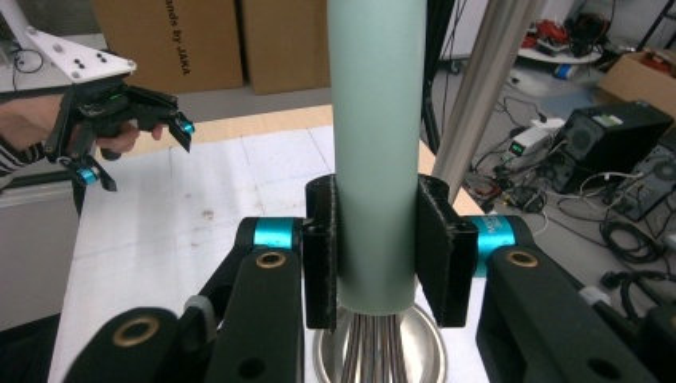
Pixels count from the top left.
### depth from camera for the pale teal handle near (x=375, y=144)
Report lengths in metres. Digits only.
0.08

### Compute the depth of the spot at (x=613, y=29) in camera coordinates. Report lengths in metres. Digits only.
2.53

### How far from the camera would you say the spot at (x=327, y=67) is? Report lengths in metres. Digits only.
2.07

